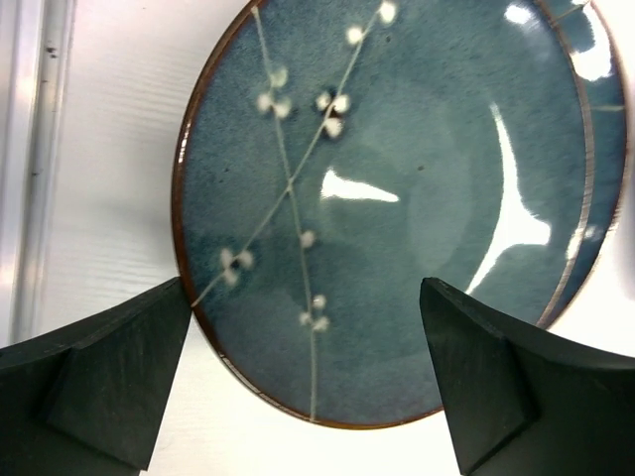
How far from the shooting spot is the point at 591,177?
0.20 metres

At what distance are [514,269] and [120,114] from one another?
21.5 centimetres

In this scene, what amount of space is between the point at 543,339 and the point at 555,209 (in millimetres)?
149

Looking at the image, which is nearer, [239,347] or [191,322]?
[239,347]

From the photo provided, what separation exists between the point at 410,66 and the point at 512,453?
0.15 metres

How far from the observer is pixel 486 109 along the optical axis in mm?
189

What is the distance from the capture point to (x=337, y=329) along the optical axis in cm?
17.9

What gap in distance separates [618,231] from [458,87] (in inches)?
8.28

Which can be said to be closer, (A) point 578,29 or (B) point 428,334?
(B) point 428,334

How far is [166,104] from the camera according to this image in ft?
0.62

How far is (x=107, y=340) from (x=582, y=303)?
33.5 centimetres

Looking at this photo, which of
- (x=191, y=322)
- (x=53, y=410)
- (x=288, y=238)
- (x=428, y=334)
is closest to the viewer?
(x=53, y=410)

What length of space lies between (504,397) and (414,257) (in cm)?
11.5

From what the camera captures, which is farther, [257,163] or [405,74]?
[405,74]

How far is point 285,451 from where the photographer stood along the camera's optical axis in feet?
0.83

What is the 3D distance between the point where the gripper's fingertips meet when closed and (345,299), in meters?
0.04

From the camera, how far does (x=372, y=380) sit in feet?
0.59

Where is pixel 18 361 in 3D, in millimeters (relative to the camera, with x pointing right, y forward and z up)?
(-56, 71, -22)

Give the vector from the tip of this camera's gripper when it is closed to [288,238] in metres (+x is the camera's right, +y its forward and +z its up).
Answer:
(-0.008, 0.018, 0.018)

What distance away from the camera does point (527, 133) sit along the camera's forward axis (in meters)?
0.20

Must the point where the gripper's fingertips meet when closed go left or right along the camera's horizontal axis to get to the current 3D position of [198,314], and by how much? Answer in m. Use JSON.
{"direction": "left", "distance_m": 0.039}

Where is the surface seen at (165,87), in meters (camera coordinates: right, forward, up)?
(-0.075, 0.186, 0.075)

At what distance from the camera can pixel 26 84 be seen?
6.75 inches

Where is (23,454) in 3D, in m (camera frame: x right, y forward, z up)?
(-0.054, 0.069, -0.038)

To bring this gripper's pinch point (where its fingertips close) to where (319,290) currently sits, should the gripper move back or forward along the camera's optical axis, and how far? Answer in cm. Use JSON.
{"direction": "forward", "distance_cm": 2.8}

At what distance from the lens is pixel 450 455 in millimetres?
300

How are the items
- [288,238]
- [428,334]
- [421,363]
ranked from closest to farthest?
1. [428,334]
2. [288,238]
3. [421,363]
